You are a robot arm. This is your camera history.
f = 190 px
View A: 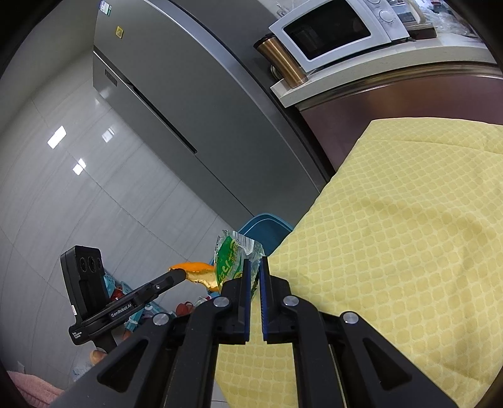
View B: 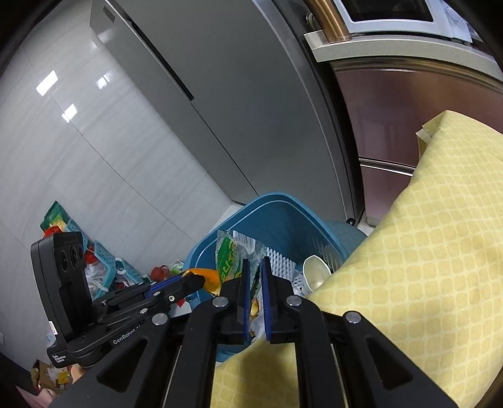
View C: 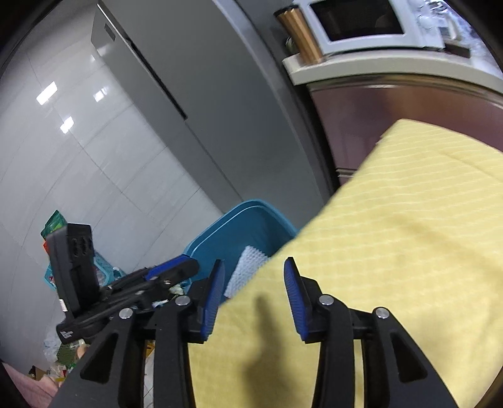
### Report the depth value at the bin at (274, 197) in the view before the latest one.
27.5 centimetres

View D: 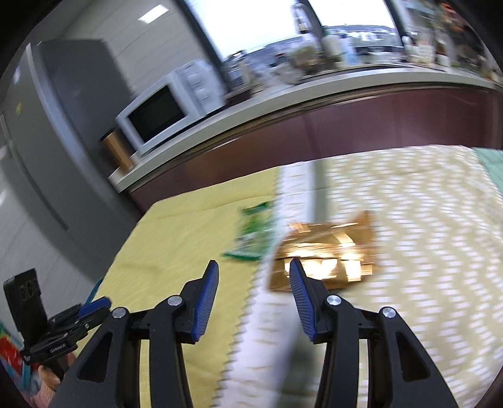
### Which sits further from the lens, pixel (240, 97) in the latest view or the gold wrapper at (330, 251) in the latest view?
pixel (240, 97) in the latest view

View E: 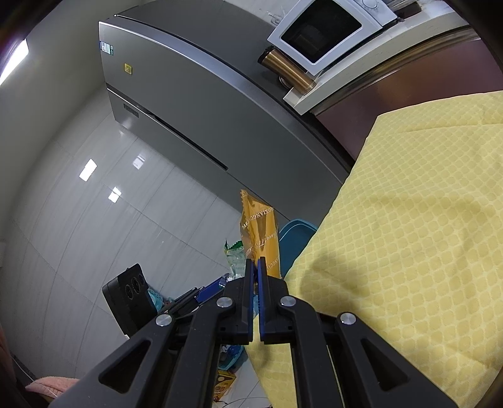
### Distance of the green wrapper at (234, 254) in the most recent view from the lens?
22.8 centimetres

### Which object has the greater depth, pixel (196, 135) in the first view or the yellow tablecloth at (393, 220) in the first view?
pixel (196, 135) in the first view

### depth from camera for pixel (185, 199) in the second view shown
124.0 centimetres

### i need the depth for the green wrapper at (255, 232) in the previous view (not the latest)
23.9 centimetres

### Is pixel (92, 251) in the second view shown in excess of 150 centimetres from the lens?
nope

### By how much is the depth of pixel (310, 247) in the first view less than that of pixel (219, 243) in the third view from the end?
17.5 centimetres

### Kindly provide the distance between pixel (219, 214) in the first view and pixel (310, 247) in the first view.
128.5 centimetres

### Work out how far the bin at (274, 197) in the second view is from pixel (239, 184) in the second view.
84.5 centimetres

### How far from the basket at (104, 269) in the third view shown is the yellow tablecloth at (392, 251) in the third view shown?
118.7 centimetres

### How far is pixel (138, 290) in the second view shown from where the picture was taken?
16.9 centimetres

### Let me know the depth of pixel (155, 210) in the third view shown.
117.1 centimetres

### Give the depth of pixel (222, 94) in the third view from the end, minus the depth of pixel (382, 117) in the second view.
14.8 centimetres

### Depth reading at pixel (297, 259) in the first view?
20.1 centimetres

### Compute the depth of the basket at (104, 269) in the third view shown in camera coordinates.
80.6 centimetres

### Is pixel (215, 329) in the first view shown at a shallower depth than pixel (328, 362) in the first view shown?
nope

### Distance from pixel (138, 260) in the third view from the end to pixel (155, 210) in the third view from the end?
37.4 centimetres

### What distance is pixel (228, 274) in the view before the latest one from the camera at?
20.8 centimetres

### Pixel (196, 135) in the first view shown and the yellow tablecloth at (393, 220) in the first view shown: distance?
80.8 centimetres

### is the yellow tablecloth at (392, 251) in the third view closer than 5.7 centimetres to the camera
nope

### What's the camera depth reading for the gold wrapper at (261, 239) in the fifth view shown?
13.1 centimetres

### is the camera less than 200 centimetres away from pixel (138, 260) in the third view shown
yep

